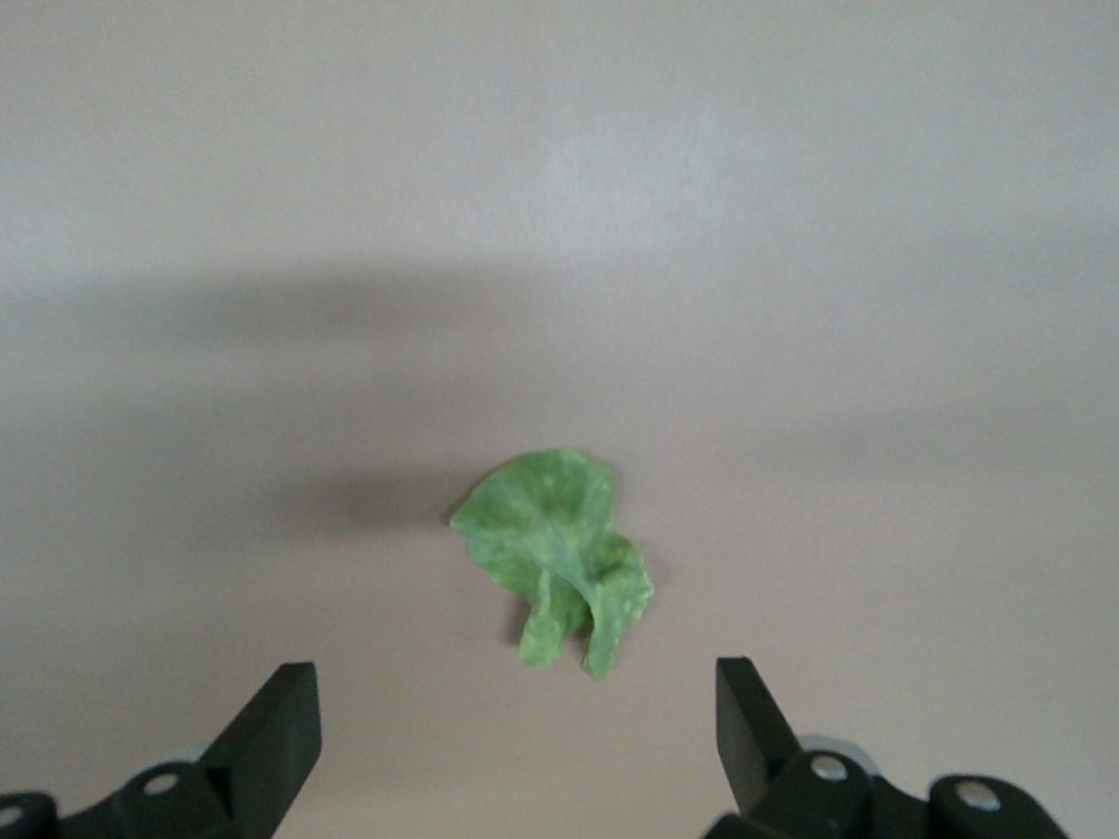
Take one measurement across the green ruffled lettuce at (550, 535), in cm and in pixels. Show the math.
Physical size ≈ 12.1 cm
Edge pixels: (510, 460), (614, 656)
Size in pixels = √((614 - 510)² + (656 - 460)²) = 222 px
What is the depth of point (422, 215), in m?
0.316
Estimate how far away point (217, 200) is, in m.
0.307
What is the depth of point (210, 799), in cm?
10.1
